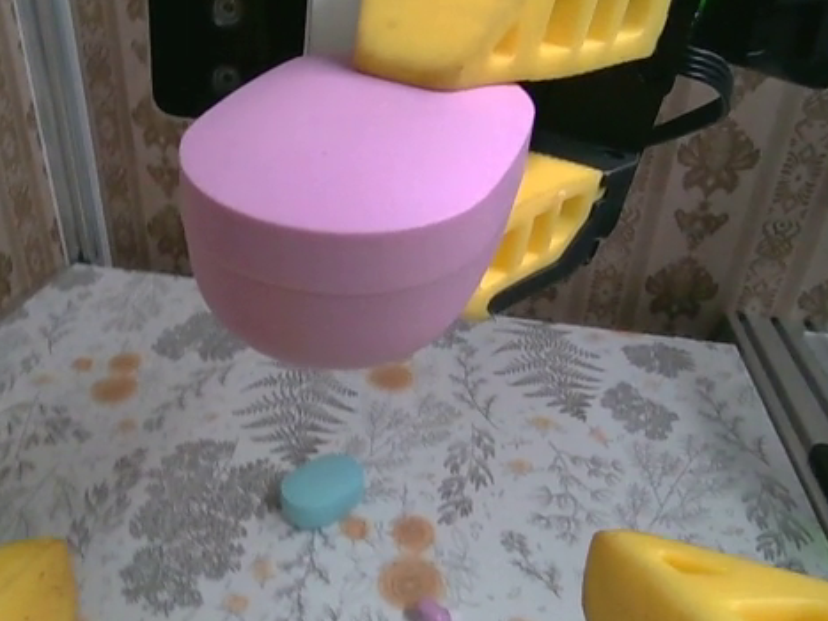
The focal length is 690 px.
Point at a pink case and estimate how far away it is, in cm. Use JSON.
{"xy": [353, 213], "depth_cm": 7.3}
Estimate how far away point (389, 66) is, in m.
0.094
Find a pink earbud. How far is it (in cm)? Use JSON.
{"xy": [431, 614], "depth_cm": 38.4}
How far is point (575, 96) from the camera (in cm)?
15.5
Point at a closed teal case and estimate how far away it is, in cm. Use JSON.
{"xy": [325, 492], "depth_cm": 45.1}
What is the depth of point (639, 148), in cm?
15.5
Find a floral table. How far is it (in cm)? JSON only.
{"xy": [9, 439], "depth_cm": 53.6}
